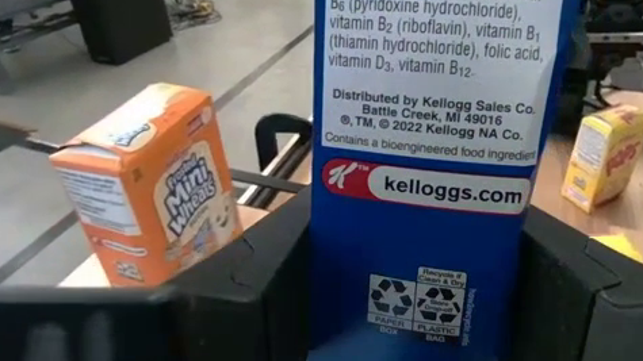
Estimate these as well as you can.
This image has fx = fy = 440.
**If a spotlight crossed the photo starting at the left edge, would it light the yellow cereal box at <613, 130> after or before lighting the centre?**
After

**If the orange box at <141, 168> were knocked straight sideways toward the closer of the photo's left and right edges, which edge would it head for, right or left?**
Left

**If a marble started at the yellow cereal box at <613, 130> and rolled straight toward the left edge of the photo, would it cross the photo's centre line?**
Yes

